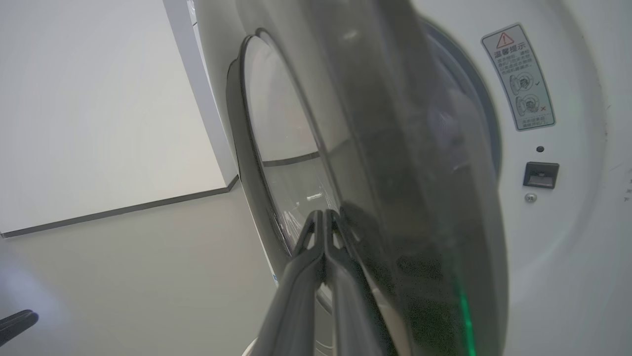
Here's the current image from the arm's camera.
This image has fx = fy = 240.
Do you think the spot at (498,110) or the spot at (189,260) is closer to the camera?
the spot at (498,110)
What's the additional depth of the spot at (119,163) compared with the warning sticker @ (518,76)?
126.1 cm
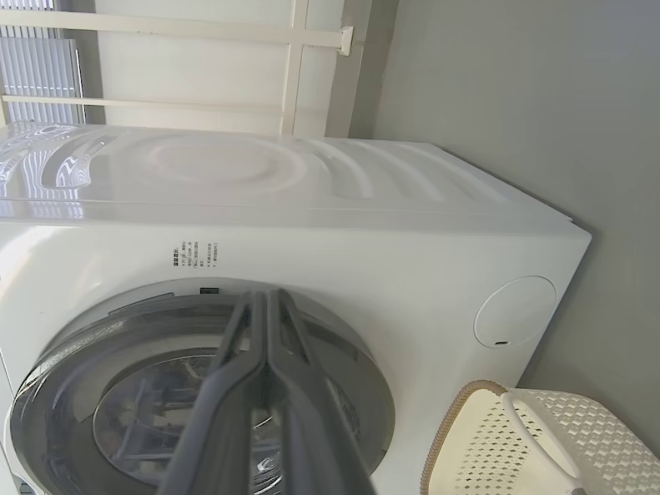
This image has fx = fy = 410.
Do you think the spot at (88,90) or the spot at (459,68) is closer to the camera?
the spot at (459,68)
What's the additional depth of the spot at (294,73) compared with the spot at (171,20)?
15.2 cm
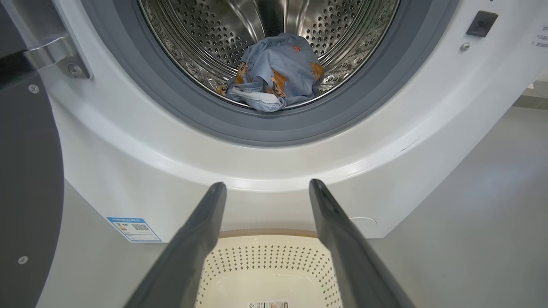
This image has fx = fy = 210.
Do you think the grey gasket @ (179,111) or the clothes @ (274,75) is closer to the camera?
the grey gasket
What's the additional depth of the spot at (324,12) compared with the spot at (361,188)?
13.6 cm
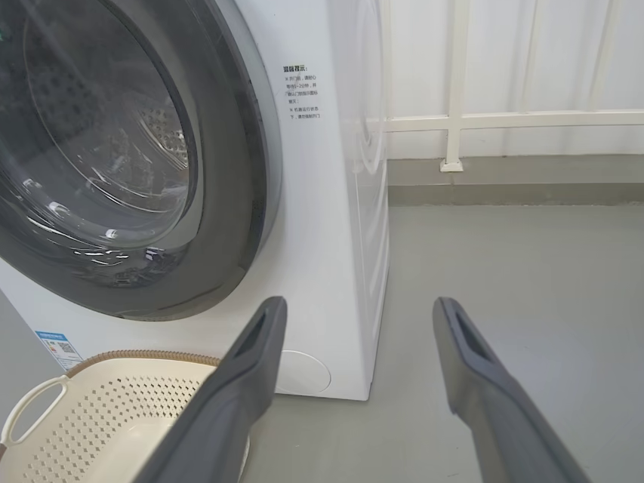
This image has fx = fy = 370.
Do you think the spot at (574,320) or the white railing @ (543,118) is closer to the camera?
the spot at (574,320)
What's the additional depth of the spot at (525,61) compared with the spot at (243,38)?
64.6 cm
